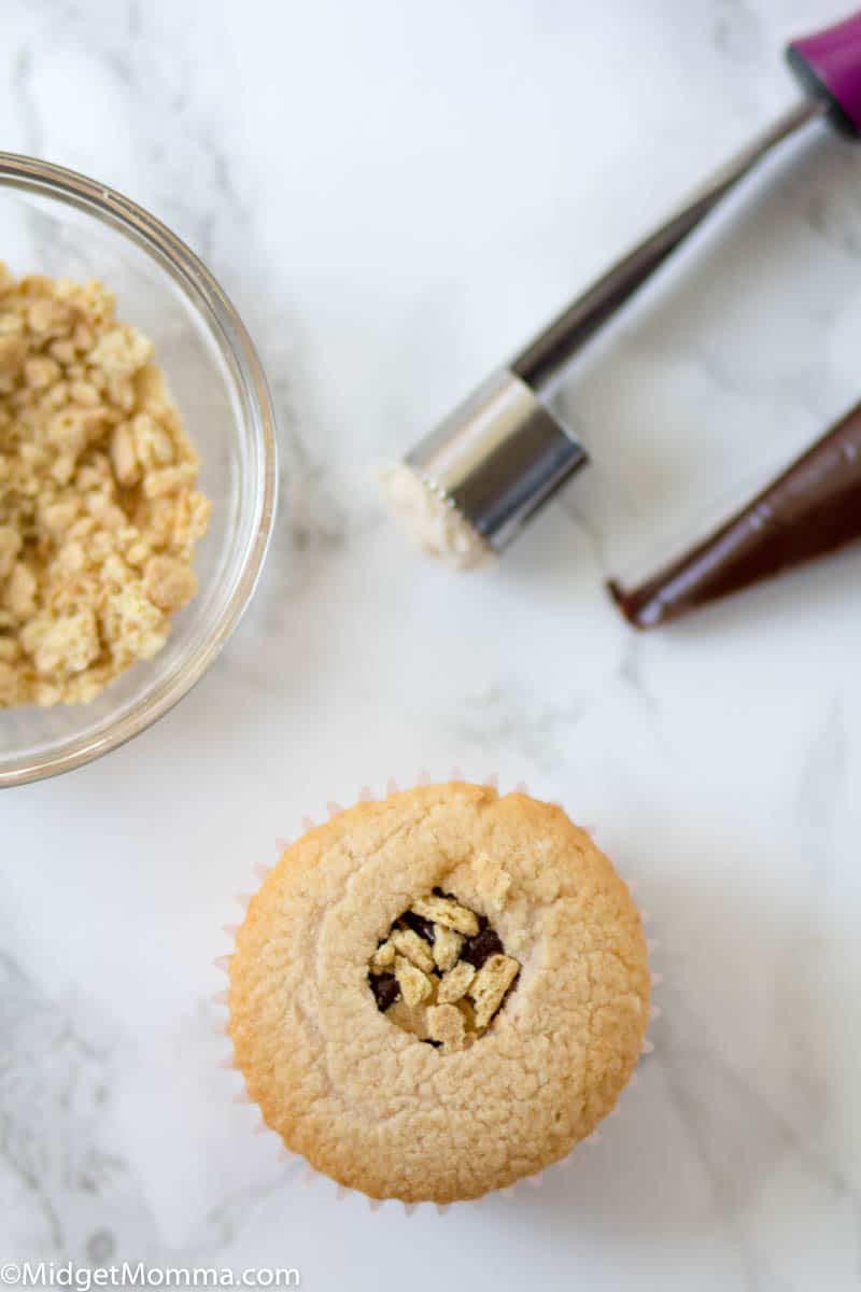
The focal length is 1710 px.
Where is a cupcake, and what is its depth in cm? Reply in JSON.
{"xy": [438, 993], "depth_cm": 25.8}
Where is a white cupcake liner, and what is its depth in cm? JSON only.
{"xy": [394, 1202], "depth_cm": 28.7}
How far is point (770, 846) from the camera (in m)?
0.295
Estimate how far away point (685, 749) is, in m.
0.296
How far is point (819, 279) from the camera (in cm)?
30.1
